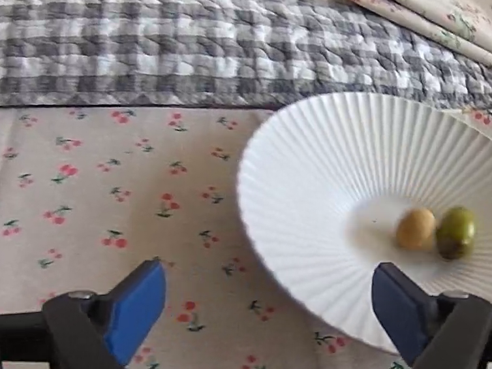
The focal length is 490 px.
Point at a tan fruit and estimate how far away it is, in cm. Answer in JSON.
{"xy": [414, 228], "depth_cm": 29.4}
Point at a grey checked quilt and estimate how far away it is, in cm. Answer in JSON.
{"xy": [80, 25], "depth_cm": 35.6}
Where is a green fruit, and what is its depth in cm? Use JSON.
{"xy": [457, 232], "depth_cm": 28.2}
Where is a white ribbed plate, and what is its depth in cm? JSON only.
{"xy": [341, 149], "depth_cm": 33.1}
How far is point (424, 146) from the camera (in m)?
0.34
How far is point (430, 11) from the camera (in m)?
0.43
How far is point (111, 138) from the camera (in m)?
0.34
